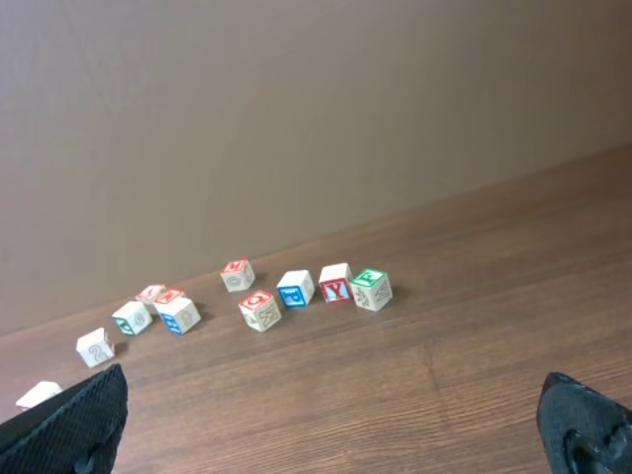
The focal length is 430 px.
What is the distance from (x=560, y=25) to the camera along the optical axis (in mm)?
530

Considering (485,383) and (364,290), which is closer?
(485,383)

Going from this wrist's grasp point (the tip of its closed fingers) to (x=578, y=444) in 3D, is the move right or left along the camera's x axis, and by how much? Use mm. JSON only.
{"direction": "right", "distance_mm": 46}

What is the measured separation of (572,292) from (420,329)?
0.448 feet

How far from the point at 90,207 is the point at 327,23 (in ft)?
1.33

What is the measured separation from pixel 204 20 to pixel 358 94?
0.21 metres

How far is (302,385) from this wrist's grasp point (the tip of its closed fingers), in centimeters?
29.5

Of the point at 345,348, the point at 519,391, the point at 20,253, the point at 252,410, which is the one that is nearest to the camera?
the point at 519,391

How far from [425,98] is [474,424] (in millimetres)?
419

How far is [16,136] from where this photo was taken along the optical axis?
0.56m

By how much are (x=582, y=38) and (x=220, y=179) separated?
0.52 meters

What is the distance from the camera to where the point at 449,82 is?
554 mm

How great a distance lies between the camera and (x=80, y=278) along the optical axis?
2.136ft

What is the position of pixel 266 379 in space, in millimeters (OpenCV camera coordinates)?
(-45, 131, 394)

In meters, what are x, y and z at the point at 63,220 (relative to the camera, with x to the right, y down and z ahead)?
(-0.354, -0.023, 0.612)

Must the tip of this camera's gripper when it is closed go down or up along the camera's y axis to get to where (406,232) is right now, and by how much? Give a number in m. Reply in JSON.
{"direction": "up", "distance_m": 0.041}

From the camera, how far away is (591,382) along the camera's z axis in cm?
28.4

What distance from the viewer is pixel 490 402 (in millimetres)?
296

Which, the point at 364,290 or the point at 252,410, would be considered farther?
the point at 364,290

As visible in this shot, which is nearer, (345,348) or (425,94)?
(345,348)

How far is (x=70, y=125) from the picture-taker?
0.56 metres

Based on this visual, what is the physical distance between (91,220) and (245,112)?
0.27 metres

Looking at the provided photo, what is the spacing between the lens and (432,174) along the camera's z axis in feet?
1.98

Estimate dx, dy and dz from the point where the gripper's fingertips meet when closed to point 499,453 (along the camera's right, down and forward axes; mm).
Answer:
(112, 101, 167)

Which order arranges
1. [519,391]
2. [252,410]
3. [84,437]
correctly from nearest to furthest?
1. [84,437]
2. [519,391]
3. [252,410]

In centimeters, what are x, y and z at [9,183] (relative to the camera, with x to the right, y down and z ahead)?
(-41.1, -7.2, 58.7)

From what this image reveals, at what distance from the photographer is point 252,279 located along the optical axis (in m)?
0.57
